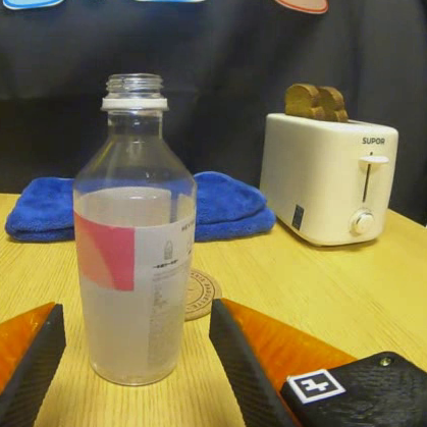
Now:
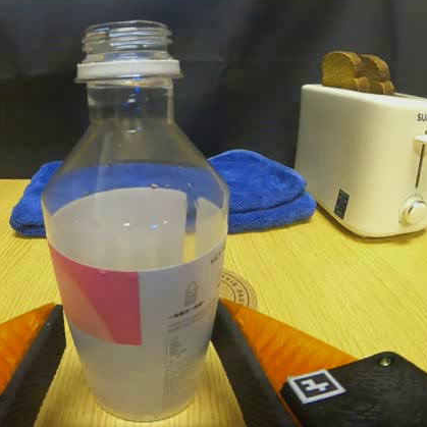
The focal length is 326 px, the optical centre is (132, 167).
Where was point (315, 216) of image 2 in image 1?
[274, 228]
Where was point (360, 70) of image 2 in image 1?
[317, 101]
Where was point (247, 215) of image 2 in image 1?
[214, 226]
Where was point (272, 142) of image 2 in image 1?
[239, 163]
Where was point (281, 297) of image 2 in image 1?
[244, 293]
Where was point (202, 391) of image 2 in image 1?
[177, 360]
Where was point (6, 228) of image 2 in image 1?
[1, 233]
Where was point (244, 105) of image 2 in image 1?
[215, 131]
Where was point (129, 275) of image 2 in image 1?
[126, 238]
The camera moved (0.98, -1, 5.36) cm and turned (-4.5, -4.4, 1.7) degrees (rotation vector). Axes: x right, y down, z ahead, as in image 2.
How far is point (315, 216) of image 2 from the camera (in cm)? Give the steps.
Same point in image 1: (274, 228)
Lens distortion: too large to triangulate
Estimated depth ≈ 35.0 cm
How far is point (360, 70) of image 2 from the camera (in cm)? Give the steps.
Same point in image 1: (317, 101)
Lens distortion: too large to triangulate
Estimated depth ≈ 29.3 cm
